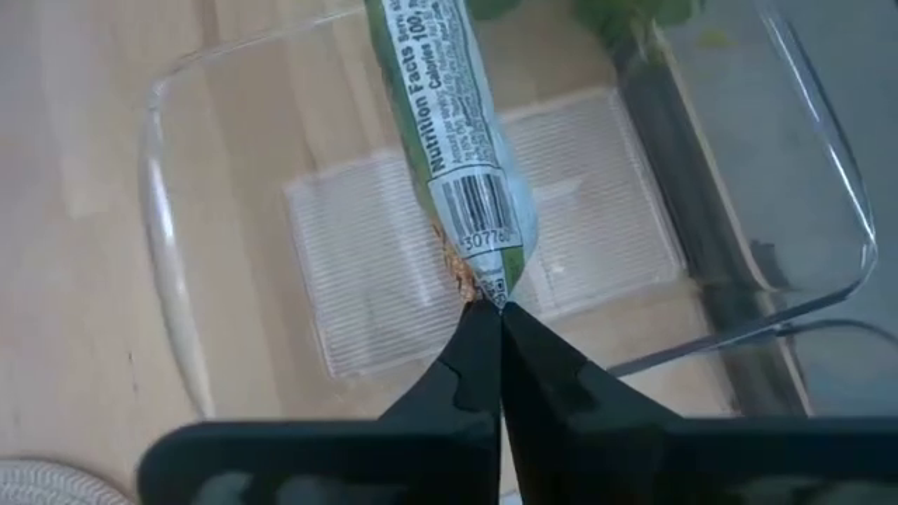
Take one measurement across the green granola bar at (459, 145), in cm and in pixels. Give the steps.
Physical span ≈ 2.3 cm
Edges: (409, 162), (498, 132)
Span in pixels = sqrt((498 - 409)^2 + (162 - 132)^2) = 94 px
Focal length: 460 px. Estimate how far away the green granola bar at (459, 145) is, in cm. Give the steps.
Depth = focal length * physical span / span in pixels = 460 * 2.3 / 94 = 11.3 cm
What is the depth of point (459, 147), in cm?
10.6
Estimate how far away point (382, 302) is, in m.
0.26
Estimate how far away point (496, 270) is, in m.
0.10
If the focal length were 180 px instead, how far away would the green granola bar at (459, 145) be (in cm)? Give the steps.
Depth = focal length * physical span / span in pixels = 180 * 2.3 / 94 = 4.4 cm
